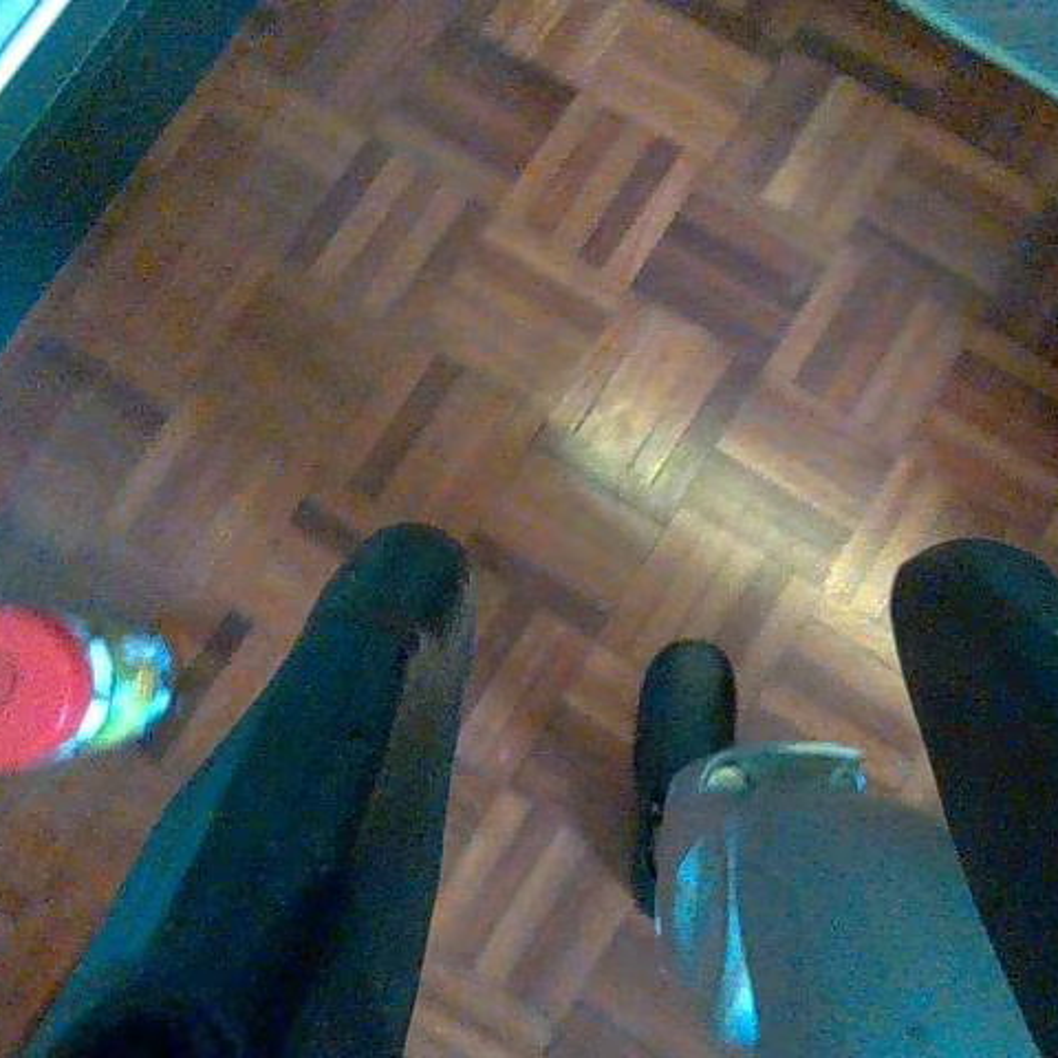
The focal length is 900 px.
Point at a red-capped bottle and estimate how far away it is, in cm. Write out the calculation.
Pixel: (14, 688)
Edges: (46, 613), (46, 761)
Size in the image = 761 − 613 = 148 px
True size ≈ 9.2 cm
Depth = focal length × true size ÷ size in the image = 900 × 9.2 ÷ 148 = 55.9 cm
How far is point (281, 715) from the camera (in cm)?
6.4
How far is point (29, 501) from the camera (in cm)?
67.9
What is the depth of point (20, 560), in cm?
67.4
